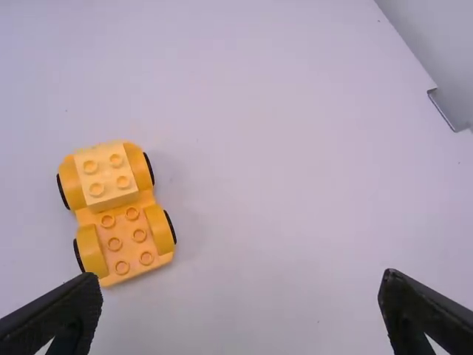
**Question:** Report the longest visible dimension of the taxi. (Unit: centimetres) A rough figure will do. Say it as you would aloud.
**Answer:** Nine centimetres

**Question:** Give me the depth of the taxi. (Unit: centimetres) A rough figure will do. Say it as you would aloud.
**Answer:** Nineteen centimetres

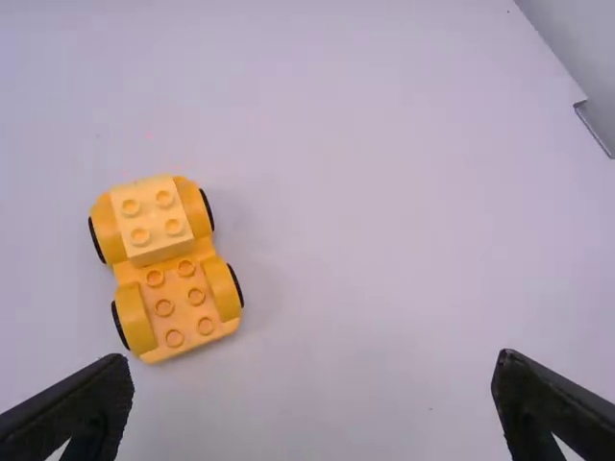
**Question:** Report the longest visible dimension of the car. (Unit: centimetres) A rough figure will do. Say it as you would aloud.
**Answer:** Nine centimetres

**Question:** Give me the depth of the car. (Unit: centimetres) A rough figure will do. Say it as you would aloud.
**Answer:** Nineteen centimetres

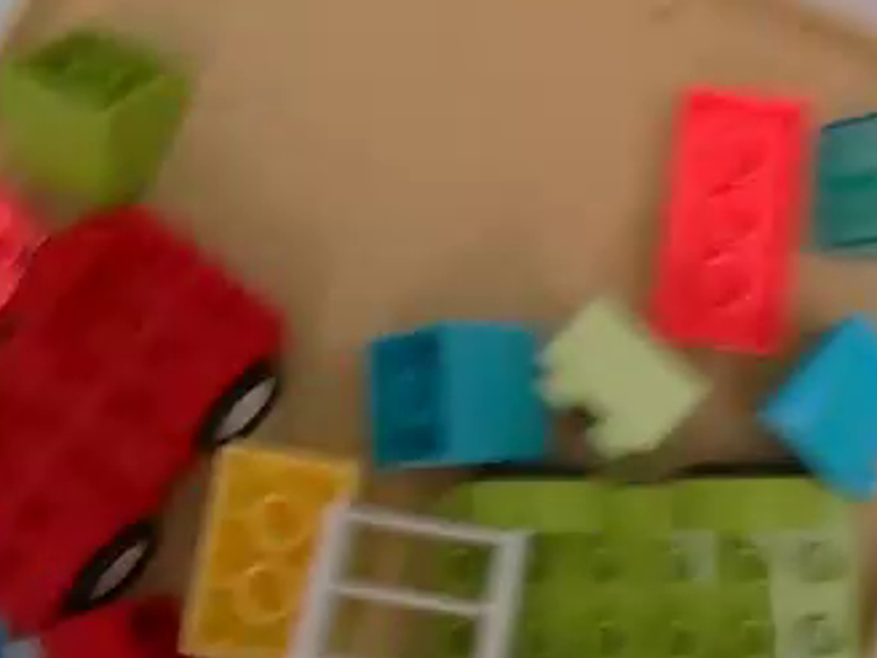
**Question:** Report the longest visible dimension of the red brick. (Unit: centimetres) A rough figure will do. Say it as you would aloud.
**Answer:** Six centimetres

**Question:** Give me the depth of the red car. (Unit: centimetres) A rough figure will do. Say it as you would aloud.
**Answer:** Twenty-four centimetres

